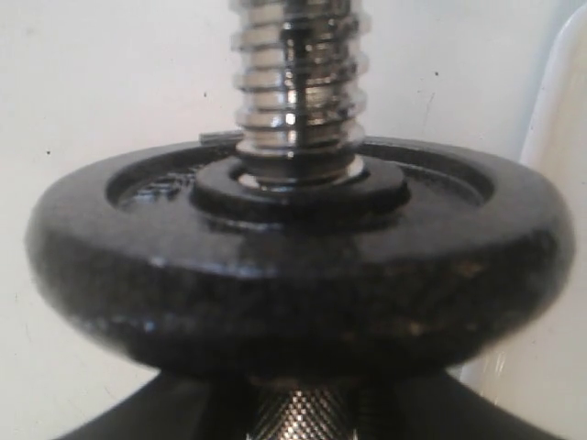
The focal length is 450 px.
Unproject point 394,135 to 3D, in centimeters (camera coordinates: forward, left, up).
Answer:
(18.2, -4.2, 2.6)

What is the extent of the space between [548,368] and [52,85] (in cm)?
23.7

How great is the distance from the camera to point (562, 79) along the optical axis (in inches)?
7.09

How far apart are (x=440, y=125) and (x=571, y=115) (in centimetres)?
5.1

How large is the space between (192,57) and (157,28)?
0.70 inches

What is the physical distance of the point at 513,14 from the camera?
17.8 centimetres

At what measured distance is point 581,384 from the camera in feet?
0.61

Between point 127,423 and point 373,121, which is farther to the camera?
point 373,121

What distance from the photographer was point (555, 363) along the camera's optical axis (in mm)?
188

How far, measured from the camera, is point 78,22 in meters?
0.19

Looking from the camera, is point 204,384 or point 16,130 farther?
point 16,130

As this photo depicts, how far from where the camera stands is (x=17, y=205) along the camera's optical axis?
0.20m

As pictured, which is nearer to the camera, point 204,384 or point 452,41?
point 204,384

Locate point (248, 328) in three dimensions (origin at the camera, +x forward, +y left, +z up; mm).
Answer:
(67, 6, -19)

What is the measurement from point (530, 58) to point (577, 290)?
9.6 centimetres

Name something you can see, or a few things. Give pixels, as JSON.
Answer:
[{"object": "low disc", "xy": [293, 267]}]

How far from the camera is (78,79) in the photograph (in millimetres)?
189

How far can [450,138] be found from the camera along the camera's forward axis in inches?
7.16
